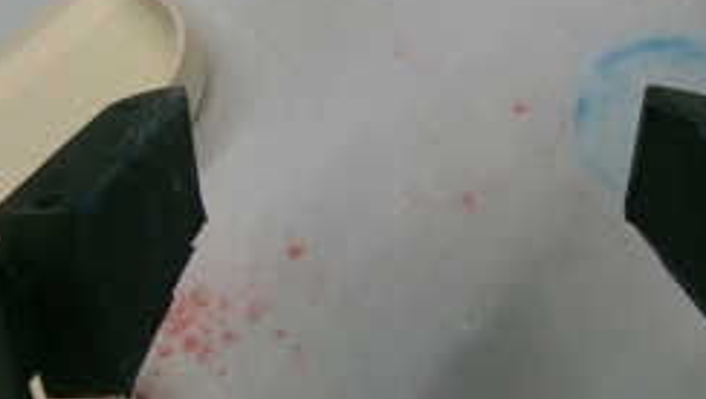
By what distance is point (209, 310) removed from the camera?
0.528 feet

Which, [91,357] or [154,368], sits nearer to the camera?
[91,357]

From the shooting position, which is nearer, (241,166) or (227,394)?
(227,394)

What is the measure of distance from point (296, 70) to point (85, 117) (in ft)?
0.24

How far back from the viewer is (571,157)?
5.93 inches

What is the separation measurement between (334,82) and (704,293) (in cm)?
11.9

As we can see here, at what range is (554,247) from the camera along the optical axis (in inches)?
5.60

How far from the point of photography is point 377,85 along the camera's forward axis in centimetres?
17.8

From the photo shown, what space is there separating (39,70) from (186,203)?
0.15m

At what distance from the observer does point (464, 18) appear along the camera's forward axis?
18.0 cm

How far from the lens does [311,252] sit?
16.0 cm

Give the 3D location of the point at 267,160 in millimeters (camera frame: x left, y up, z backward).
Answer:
(24, 11, -177)

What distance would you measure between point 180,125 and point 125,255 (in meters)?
0.03

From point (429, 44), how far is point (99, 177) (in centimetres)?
12.1

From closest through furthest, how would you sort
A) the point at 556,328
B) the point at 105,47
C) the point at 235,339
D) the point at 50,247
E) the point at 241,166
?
the point at 50,247
the point at 556,328
the point at 235,339
the point at 241,166
the point at 105,47

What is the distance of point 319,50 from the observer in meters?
0.19

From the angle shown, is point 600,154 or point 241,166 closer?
point 600,154

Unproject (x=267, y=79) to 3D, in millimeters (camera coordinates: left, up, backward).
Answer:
(26, 37, -191)

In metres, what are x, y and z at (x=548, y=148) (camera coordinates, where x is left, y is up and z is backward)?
(-0.049, 0.013, -0.153)

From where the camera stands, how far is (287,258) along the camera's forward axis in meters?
0.16

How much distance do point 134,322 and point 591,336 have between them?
3.63 inches

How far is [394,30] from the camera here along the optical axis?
185 millimetres

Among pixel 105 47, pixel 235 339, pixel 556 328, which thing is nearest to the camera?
pixel 556 328
